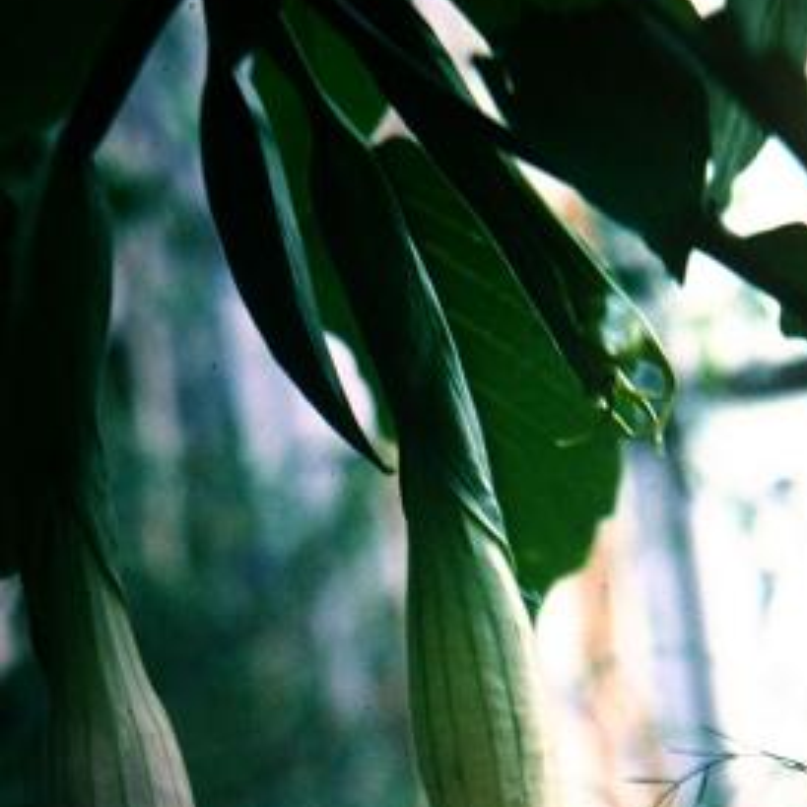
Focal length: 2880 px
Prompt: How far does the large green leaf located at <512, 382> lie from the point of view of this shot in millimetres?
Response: 829

